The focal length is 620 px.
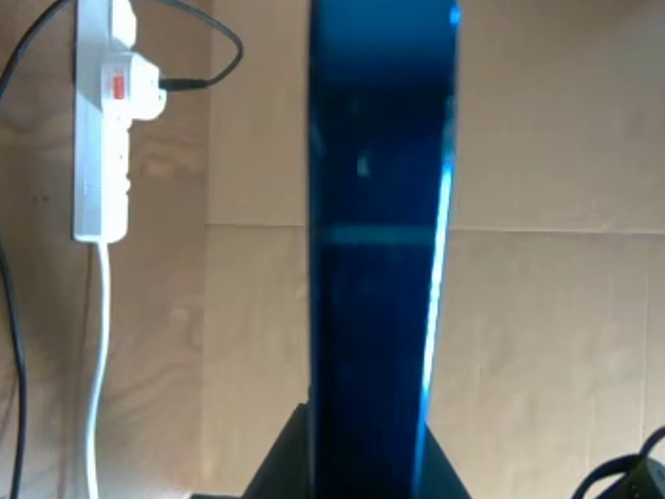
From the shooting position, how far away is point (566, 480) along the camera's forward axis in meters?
0.917

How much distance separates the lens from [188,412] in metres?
0.895

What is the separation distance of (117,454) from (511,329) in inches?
21.68

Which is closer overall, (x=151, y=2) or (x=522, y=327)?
(x=151, y=2)

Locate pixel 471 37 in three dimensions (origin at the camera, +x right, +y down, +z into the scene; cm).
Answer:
(20.1, -30.8, 87.8)

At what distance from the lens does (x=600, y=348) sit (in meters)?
0.891

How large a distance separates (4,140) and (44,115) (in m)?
0.056

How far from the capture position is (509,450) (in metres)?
0.921

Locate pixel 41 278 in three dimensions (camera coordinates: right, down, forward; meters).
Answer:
(-0.211, 0.020, 0.460)

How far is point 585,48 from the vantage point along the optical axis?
0.860 meters

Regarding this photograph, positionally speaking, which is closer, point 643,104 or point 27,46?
point 27,46

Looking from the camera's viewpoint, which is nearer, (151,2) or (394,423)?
(394,423)

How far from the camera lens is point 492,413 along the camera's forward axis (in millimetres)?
918

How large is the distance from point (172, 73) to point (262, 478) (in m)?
0.732

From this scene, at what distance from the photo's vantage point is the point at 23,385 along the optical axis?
43.9 centimetres

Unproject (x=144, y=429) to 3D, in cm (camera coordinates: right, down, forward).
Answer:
(-20.8, 19.9, 70.8)

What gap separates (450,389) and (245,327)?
321mm

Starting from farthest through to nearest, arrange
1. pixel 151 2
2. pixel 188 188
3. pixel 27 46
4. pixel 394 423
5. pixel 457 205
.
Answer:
pixel 457 205 > pixel 188 188 > pixel 151 2 > pixel 27 46 > pixel 394 423

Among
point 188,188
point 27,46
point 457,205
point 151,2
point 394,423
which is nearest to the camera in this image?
point 394,423

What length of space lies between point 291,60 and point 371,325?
0.908 metres

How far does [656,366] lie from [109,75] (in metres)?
0.818

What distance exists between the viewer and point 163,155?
72.7cm

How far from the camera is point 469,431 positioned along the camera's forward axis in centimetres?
92.4
